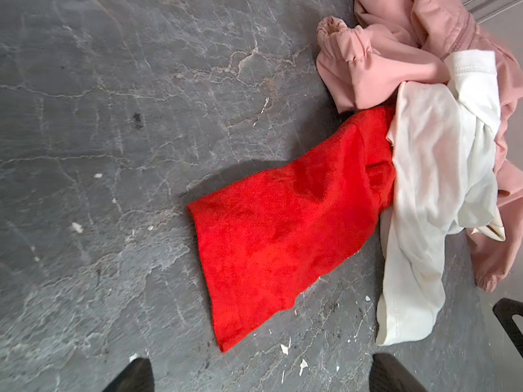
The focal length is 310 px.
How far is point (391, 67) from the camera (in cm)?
26.8
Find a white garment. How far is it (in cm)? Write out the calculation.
Position in the image: (448, 119)
Endpoints: (438, 310), (450, 55)
Size in pixels = sqrt((450 - 438)**2 + (310 - 55)**2) = 255 px
True size ~ 25.1 cm
Distance from the camera = focal length * true size / size in pixels = 310 * 25.1 / 255 = 30.5 cm
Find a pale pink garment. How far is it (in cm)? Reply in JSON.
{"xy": [411, 14], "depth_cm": 34.5}
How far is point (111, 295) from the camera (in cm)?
15.3
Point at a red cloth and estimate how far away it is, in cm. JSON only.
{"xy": [289, 221], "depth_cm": 21.8}
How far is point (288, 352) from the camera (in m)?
0.229
